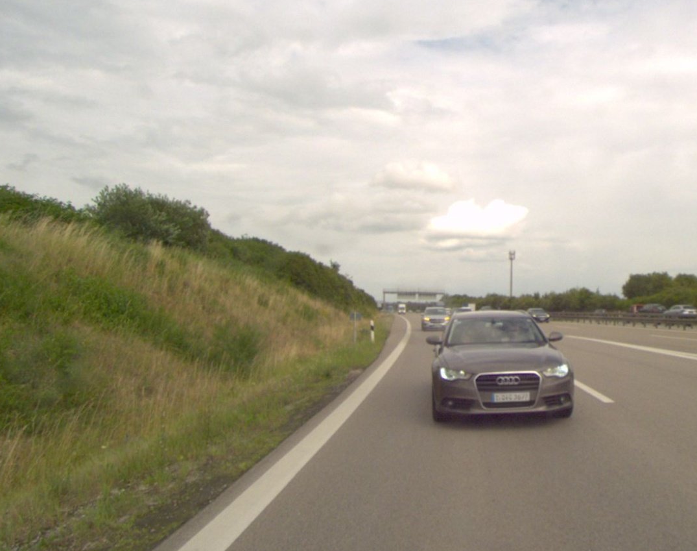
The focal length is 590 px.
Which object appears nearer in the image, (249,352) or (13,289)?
(13,289)

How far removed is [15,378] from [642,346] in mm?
19088

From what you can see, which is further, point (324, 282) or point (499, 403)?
point (324, 282)

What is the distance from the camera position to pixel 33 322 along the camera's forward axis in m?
13.0

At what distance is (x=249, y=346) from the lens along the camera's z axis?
16.5 m

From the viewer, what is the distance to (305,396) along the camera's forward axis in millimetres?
12016

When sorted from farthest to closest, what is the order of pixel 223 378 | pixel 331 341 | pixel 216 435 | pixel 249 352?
pixel 331 341
pixel 249 352
pixel 223 378
pixel 216 435

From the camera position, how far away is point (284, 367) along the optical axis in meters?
18.3

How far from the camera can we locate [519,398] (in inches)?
280

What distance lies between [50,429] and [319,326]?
26586 mm

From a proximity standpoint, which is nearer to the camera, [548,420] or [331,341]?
[548,420]

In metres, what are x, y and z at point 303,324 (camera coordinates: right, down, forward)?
(-1.89, 2.57, 31.32)

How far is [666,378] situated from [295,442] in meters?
8.38

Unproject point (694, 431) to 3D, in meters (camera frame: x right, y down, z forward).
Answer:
(4.43, 1.98, 6.67)

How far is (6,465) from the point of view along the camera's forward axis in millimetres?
8112

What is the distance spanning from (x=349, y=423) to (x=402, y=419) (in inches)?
31.2

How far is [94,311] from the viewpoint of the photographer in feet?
50.4

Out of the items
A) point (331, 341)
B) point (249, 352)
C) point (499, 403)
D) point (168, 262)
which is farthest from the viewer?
point (331, 341)

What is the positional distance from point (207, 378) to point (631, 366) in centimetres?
1080

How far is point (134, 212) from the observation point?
47632 mm

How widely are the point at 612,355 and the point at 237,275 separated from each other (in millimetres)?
23479

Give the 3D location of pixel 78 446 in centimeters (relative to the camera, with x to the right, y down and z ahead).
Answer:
(-360, 243, 916)

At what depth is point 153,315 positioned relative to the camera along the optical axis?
16.5m
